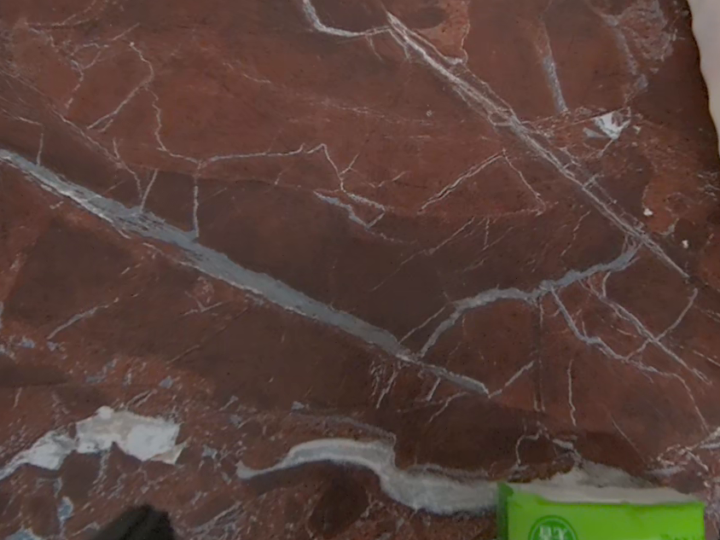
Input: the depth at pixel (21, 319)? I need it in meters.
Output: 0.202 meters
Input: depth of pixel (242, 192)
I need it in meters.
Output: 0.203 meters
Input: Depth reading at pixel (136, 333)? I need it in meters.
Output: 0.197 meters
